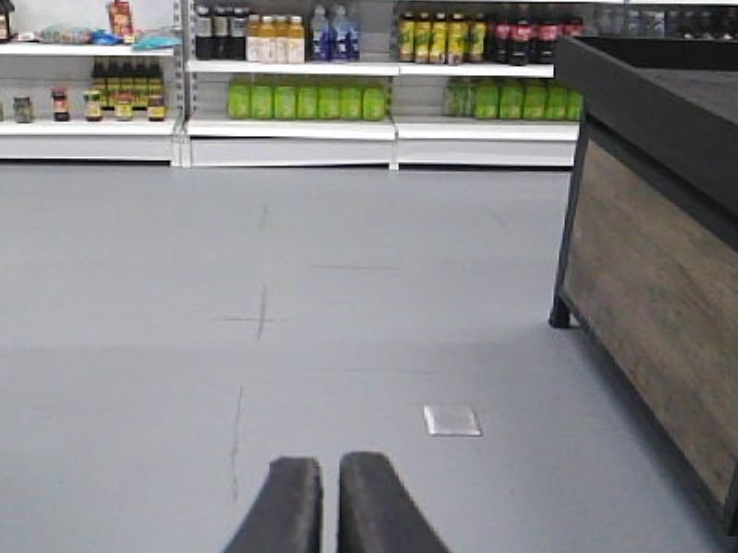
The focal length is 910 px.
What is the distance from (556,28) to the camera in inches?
156.56

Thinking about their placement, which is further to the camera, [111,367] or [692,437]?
[111,367]

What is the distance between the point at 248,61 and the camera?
385.4cm

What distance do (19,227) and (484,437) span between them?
75.82 inches

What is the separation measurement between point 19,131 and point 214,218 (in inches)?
43.32

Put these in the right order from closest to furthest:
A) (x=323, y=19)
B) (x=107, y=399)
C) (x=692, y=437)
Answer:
(x=692, y=437), (x=107, y=399), (x=323, y=19)

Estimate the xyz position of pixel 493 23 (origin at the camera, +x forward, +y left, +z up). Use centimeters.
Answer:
(397.6, -52.7, 108.4)

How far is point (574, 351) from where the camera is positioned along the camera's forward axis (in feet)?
7.797

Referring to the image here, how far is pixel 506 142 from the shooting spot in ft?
13.051

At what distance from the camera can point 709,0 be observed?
3.880 metres

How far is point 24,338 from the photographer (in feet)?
7.598

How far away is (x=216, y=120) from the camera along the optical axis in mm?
3991

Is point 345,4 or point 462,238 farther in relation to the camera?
point 345,4

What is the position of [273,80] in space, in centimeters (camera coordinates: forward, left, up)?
(399.3, 41.7, 85.7)

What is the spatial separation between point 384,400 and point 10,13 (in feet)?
8.970

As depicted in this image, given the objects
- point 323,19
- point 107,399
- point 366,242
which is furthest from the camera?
point 323,19

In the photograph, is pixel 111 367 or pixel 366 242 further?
pixel 366 242

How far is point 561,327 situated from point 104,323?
1.234 metres

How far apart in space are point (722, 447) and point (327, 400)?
2.833 feet

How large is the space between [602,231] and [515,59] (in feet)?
6.594

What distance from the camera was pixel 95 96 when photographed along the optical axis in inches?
150.71

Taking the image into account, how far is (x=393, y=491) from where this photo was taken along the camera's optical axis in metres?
0.104

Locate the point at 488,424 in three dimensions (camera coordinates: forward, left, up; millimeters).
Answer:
(2011, -259, -327)
